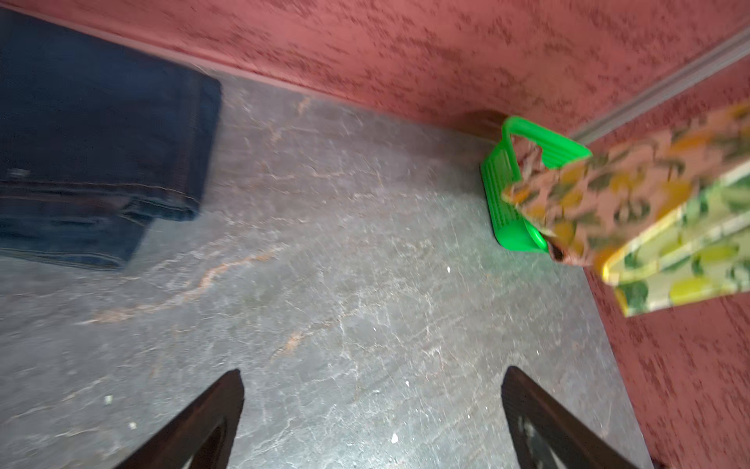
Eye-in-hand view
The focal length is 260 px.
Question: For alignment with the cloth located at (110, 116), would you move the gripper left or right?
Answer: Left

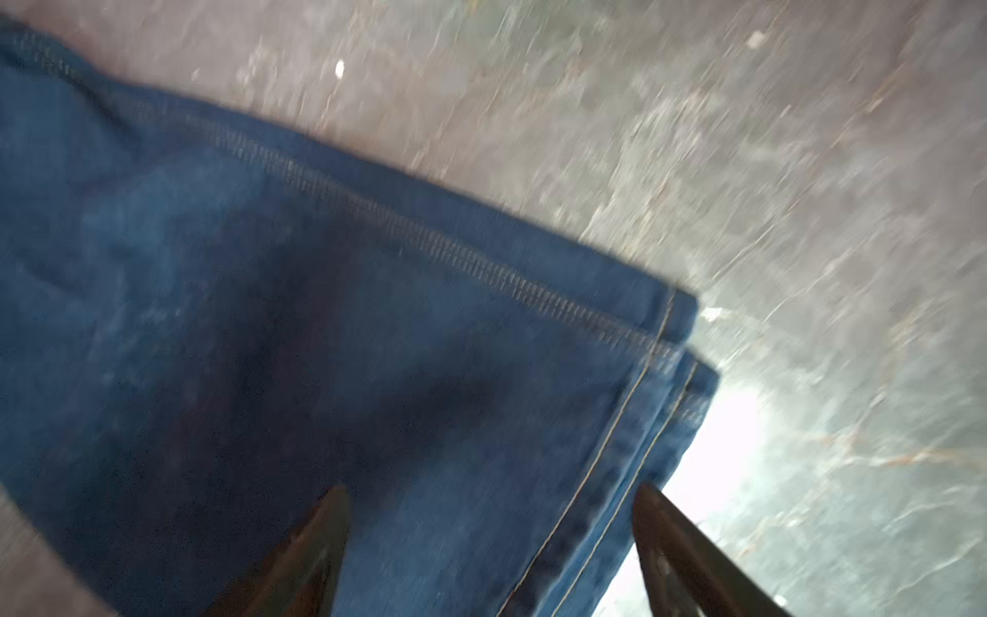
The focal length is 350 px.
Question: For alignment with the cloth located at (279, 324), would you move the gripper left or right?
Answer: Left

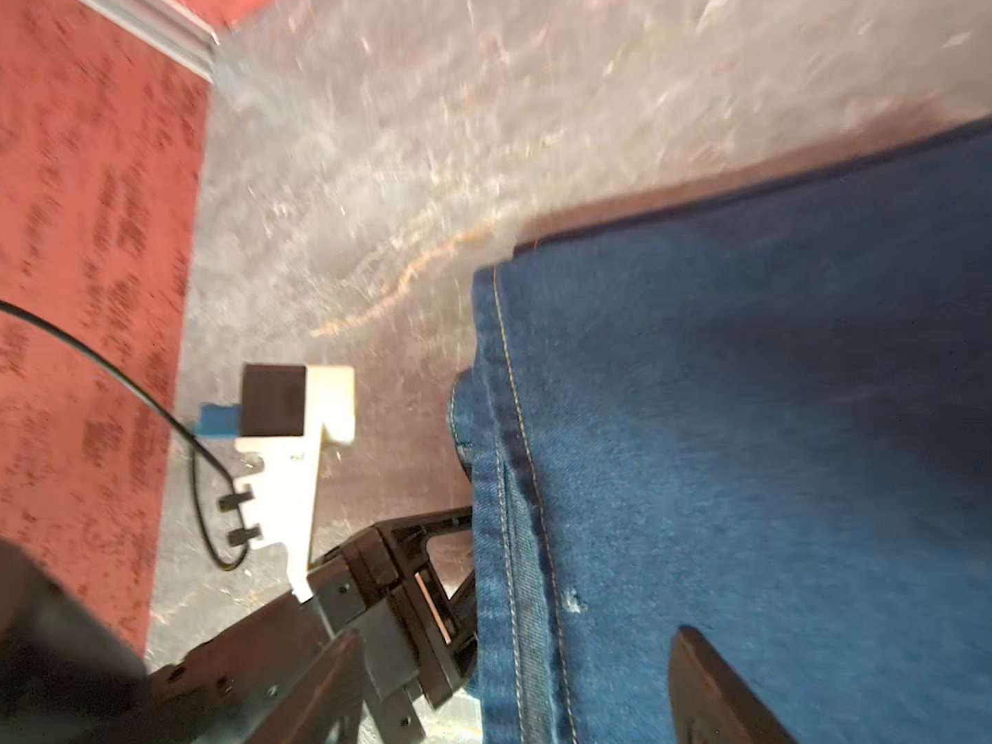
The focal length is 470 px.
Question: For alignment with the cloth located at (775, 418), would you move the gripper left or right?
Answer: Right

